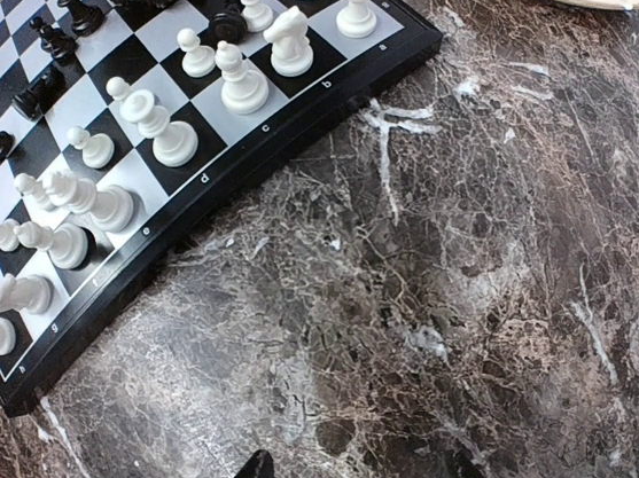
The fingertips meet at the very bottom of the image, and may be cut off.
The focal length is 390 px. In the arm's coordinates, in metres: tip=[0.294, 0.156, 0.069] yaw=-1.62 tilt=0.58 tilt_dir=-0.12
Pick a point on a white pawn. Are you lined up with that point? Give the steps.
White pawn: pixel (197, 63)
Spot straight below the gripper: (352, 416)
Gap right in the image ≈ -0.068 m
Gap up in the image ≈ 0.147 m
Image right, in the arm's axes = (cos(yaw), sin(yaw)) = (cos(-1.62), sin(-1.62)) = (-0.049, -0.999)
Image up, in the arm's axes = (-sin(yaw), cos(yaw)) = (0.999, -0.049)
Move = gap right · image right + gap up · image up = -0.068 · (-0.049, -0.999) + 0.147 · (0.999, -0.049) = (0.150, 0.061) m
Goal = tip + move = (0.294, 0.156) + (0.150, 0.061) = (0.444, 0.217) m
Distance to move = √(0.150² + 0.061²) = 0.162 m
Lined up (within 0.02 m)? 0.162 ≥ 0.02, so no
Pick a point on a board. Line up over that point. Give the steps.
Board: pixel (241, 149)
Spot straight below the gripper: (352, 416)
Gap right in the image ≈ -0.044 m
Gap up in the image ≈ 0.105 m
Image right, in the arm's axes = (cos(yaw), sin(yaw)) = (cos(-1.62), sin(-1.62)) = (-0.049, -0.999)
Image up, in the arm's axes = (-sin(yaw), cos(yaw)) = (0.999, -0.049)
Move = gap right · image right + gap up · image up = -0.044 · (-0.049, -0.999) + 0.105 · (0.999, -0.049) = (0.107, 0.039) m
Goal = tip + move = (0.294, 0.156) + (0.107, 0.039) = (0.401, 0.195) m
Distance to move = √(0.107² + 0.039²) = 0.114 m
Lined up before the move (within 0.02 m)? 0.114 ≥ 0.02, so no
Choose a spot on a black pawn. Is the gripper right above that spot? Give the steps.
Black pawn: pixel (227, 25)
Spot straight below the gripper: (352, 416)
Gap right in the image ≈ -0.055 m
Gap up in the image ≈ 0.163 m
Image right, in the arm's axes = (cos(yaw), sin(yaw)) = (cos(-1.62), sin(-1.62)) = (-0.049, -0.999)
Image up, in the arm's axes = (-sin(yaw), cos(yaw)) = (0.999, -0.049)
Move = gap right · image right + gap up · image up = -0.055 · (-0.049, -0.999) + 0.163 · (0.999, -0.049) = (0.166, 0.047) m
Goal = tip + move = (0.294, 0.156) + (0.166, 0.047) = (0.460, 0.203) m
Distance to move = √(0.166² + 0.047²) = 0.173 m
Lined up (within 0.02 m)? 0.173 ≥ 0.02, so no
